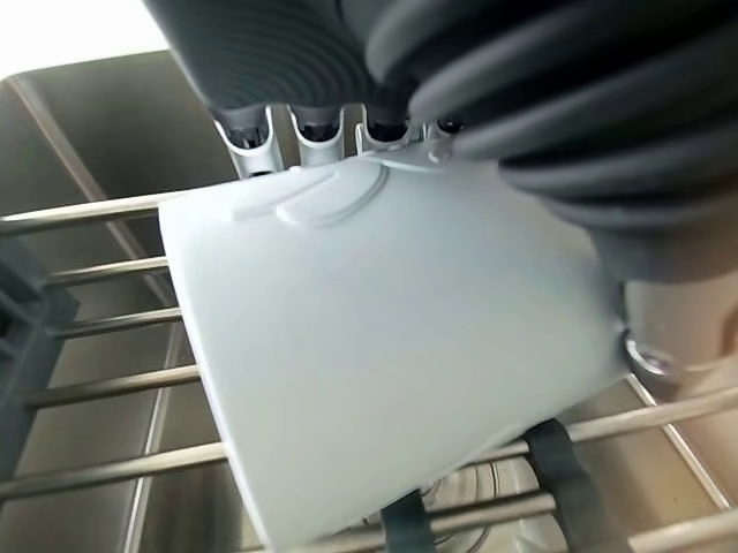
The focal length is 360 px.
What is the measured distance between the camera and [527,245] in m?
0.083

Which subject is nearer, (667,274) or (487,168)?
(667,274)

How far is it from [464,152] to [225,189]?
0.199 feet

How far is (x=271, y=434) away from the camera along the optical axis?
73 millimetres

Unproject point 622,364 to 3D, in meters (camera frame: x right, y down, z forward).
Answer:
(0.061, 0.017, 0.088)

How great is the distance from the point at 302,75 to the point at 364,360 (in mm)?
56

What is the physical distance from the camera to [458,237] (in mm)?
83

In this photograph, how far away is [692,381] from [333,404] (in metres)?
0.085

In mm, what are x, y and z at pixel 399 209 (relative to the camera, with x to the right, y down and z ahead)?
(6, -21, 86)

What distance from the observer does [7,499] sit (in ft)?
0.322

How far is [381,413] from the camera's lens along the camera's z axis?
74 millimetres

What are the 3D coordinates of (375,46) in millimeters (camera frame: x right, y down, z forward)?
(0, -38, 55)

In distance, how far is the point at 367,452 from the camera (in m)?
0.073

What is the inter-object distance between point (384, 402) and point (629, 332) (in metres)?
0.061

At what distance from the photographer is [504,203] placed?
86 mm

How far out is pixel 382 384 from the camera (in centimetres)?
7.4

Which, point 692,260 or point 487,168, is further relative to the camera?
point 487,168

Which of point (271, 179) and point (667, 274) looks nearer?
point (667, 274)

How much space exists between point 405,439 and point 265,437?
0.094ft

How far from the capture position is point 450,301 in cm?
7.8
